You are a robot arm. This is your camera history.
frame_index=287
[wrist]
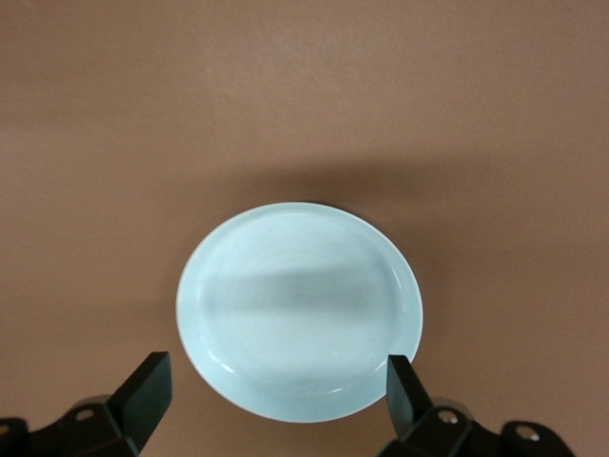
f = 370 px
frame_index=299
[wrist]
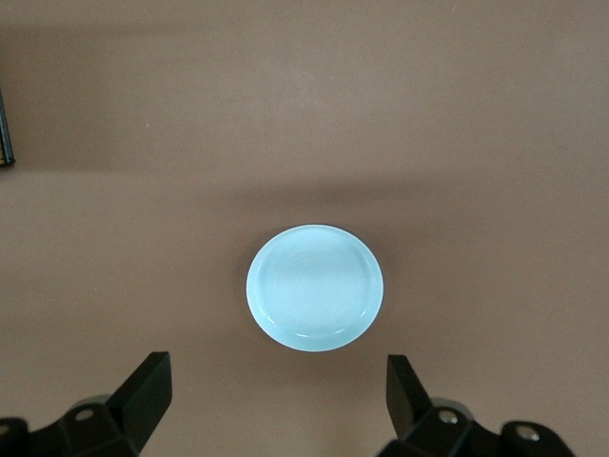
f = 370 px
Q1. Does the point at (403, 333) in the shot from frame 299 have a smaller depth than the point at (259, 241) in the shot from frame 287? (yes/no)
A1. no

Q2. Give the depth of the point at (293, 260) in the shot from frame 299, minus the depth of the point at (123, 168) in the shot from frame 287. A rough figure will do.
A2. 232 mm

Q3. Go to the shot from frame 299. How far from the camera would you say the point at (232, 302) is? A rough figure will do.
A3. around 523 mm

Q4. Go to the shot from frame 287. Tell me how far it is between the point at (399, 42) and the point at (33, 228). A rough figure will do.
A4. around 307 mm

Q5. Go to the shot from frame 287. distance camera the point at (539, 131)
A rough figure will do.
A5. around 245 mm

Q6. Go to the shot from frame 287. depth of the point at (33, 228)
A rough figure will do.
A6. around 290 mm

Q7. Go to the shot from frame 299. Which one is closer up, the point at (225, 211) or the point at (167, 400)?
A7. the point at (167, 400)

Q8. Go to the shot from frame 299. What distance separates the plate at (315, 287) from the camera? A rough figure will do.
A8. around 513 mm

